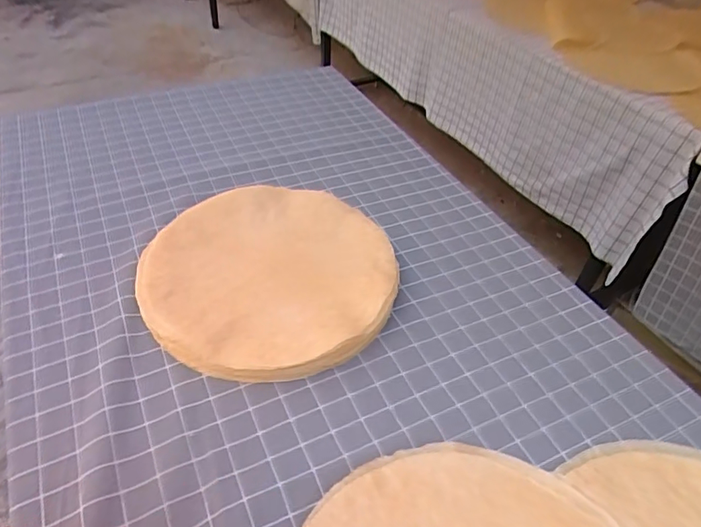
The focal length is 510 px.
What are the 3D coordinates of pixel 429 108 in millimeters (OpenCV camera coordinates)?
(324, -635, 2100)

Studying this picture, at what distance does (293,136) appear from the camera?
3.545 ft

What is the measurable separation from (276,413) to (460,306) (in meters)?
0.32

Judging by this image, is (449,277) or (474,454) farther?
(449,277)

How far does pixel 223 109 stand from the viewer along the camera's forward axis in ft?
3.69

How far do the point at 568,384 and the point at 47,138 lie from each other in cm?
105.6

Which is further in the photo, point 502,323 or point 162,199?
point 162,199

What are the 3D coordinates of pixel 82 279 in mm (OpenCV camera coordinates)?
(-398, 23, 760)

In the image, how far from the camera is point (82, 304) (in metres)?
0.73

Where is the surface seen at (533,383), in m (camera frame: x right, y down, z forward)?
(0.242, 0.159, 0.677)

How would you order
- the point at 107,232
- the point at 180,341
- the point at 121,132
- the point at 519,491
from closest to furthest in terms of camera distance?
the point at 519,491
the point at 180,341
the point at 107,232
the point at 121,132

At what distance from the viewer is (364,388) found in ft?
2.13

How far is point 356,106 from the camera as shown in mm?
1210

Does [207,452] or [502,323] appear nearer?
[207,452]

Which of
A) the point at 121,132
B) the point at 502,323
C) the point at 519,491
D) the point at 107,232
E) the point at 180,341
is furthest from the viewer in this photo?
the point at 121,132

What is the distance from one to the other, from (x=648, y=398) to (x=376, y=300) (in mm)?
380

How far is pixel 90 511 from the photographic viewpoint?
52.3cm

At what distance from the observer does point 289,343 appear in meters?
0.65

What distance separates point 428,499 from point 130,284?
0.50m

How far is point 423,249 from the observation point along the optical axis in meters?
0.86

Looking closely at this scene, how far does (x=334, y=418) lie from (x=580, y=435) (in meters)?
0.30

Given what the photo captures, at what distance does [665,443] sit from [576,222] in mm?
1123

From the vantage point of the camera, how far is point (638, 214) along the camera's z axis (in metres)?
1.40
